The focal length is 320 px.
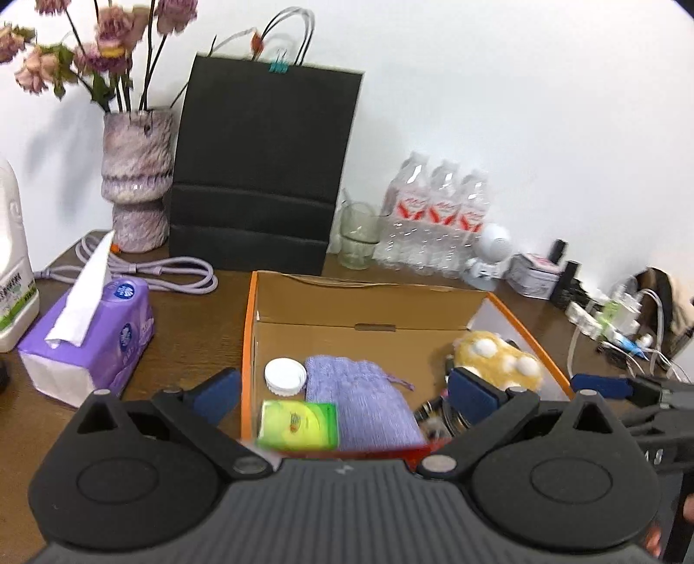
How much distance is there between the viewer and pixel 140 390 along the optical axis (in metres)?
0.255

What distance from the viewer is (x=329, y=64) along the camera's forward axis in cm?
44.1

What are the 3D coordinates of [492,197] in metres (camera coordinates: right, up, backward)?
(0.299, 0.191, -0.595)

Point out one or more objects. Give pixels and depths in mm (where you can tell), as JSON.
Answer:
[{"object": "white round lid", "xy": [285, 376], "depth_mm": 299}, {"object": "orange-rimmed cardboard box", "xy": [330, 300], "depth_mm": 387}, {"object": "purple knit pouch", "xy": [360, 404], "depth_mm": 286}, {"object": "purple tissue packet", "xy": [91, 339], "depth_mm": 201}, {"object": "white jug", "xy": [13, 278]}, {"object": "black paper bag", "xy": [260, 174], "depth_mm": 427}]

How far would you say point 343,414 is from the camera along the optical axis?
27.5cm

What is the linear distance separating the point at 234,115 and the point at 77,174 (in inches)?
15.71

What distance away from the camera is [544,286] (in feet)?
2.087

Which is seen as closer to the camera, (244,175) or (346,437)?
(346,437)

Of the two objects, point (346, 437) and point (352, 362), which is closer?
point (346, 437)

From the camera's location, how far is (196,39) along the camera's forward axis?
1.238 feet

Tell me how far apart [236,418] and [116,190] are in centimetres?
38.6

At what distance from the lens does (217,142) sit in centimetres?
39.2

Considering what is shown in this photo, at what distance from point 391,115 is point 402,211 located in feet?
0.568

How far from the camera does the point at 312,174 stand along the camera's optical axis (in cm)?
43.5

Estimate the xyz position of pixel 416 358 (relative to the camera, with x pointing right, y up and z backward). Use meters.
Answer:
(0.087, -0.083, -0.387)

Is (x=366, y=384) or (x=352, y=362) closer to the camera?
(x=366, y=384)

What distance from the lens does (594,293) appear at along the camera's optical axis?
73.0 cm

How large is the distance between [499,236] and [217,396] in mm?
595
